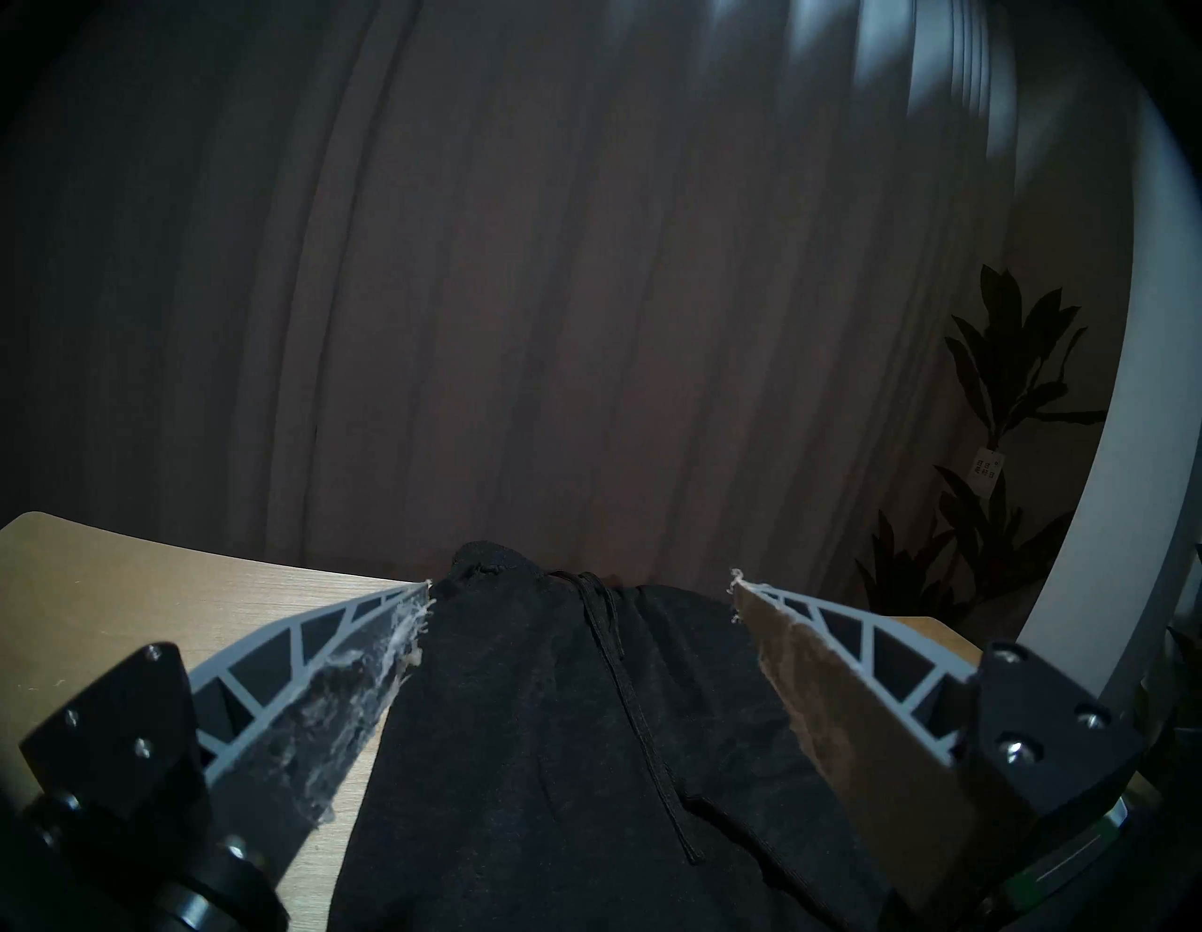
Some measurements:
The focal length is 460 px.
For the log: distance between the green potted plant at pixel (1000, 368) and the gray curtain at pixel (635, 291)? 99 cm.
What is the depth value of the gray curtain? 105 cm.
